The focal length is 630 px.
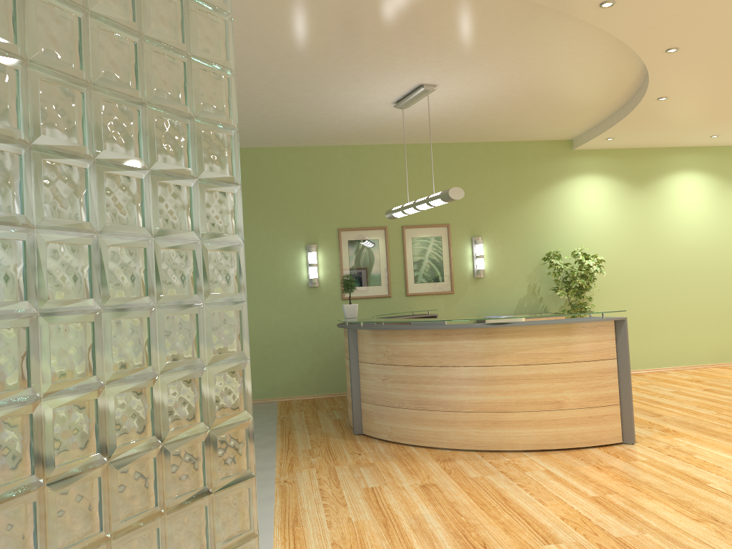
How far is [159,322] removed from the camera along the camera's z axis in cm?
185

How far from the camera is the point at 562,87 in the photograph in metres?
6.84

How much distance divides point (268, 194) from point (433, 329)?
4093mm

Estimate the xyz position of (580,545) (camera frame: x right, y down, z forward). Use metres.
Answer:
(1.14, 1.44, 3.38)

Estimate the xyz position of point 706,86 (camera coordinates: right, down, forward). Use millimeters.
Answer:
(3546, -1953, 6599)

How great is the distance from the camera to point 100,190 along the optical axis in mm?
1693

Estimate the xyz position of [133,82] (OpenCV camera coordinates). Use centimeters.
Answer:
(-67, -55, 183)

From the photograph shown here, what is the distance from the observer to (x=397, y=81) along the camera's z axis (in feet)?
20.7

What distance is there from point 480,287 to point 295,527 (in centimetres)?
579

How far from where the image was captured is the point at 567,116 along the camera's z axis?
803 centimetres

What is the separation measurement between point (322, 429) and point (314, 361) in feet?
7.06

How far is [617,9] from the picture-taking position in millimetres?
4587

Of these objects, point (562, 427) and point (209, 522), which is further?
point (562, 427)

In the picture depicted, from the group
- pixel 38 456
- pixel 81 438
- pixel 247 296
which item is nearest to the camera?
pixel 38 456

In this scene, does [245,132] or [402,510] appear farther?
[245,132]

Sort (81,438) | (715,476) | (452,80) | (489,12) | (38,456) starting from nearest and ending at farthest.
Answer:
(38,456) < (81,438) < (715,476) < (489,12) < (452,80)

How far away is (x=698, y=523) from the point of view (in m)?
3.58

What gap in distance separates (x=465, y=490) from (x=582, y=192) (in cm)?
618

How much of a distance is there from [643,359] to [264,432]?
5.87 metres

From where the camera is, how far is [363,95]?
22.0 feet

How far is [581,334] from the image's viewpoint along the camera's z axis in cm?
533

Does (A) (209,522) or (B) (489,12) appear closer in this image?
(A) (209,522)

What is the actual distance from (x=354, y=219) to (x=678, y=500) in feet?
19.0
